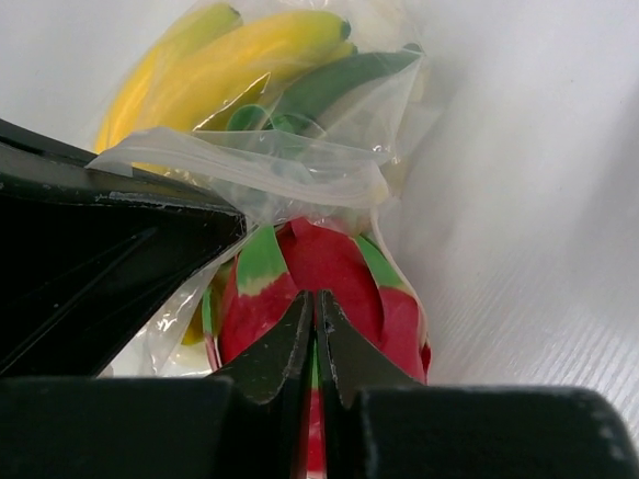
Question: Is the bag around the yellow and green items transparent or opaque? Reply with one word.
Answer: Transparent

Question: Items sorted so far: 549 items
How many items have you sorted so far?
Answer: 549 items

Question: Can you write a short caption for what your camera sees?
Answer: A dark gripper reaches over a clear plastic bag of yellow and green items and a red and green object on a pale surface.

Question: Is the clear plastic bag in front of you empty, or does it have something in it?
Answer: The clear plastic bag has yellow and green items in it.

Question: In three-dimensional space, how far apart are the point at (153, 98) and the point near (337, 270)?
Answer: About 13.3 cm.

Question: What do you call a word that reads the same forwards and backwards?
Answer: A word that reads the same in both directions is called a palindrome.

